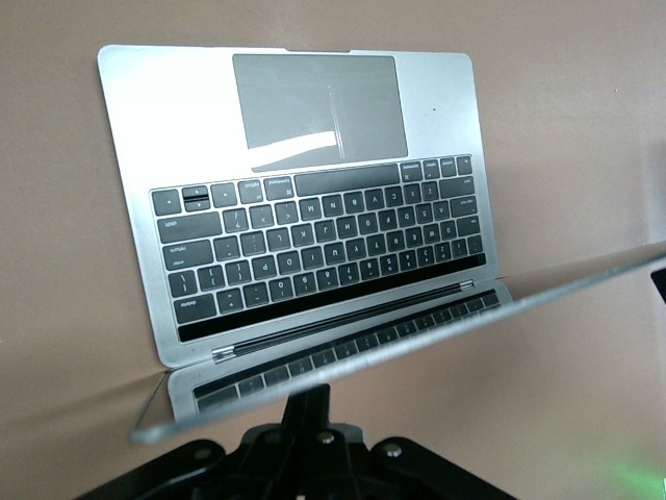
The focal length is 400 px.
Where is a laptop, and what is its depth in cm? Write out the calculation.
Location: (306, 188)
Edge pixels: (283, 49), (321, 344)
Apparent size = √((321 - 283)² + (344 - 49)²) = 297 px
Real size ≈ 22.2 cm
Depth = focal length × real size / apparent size = 400 × 22.2 / 297 = 29.9 cm
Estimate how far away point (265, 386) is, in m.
0.269
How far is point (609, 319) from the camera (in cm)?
46.9
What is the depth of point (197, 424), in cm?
25.9
